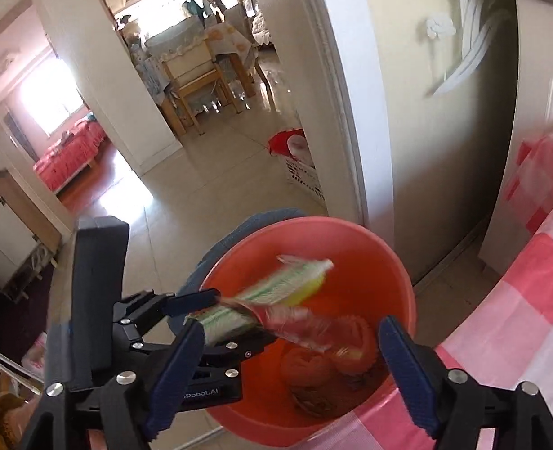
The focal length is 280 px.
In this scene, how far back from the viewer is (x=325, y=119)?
0.364 meters

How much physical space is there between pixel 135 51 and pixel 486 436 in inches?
96.99

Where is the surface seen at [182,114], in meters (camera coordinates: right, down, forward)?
(-0.780, -0.927, 2.065)

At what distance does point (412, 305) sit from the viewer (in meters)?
0.198

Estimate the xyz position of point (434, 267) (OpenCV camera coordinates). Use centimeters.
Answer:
(43.4, 10.9, 65.9)

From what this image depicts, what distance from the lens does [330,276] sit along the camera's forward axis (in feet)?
1.105

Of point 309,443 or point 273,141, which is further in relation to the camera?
point 273,141

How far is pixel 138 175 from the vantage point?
1.983 m

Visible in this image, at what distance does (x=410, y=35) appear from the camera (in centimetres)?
26.3

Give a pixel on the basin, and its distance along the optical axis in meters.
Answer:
(251, 423), 0.174 meters

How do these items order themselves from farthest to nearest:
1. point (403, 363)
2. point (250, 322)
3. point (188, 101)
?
point (188, 101) → point (250, 322) → point (403, 363)

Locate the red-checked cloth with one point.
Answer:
(543, 315)

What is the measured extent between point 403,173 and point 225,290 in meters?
0.323

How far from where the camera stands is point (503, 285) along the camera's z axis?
0.381 feet

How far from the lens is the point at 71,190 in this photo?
2736mm

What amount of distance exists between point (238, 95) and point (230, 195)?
135.6cm

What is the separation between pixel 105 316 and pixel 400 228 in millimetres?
494

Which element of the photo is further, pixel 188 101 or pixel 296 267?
pixel 188 101

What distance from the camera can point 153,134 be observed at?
6.164 ft
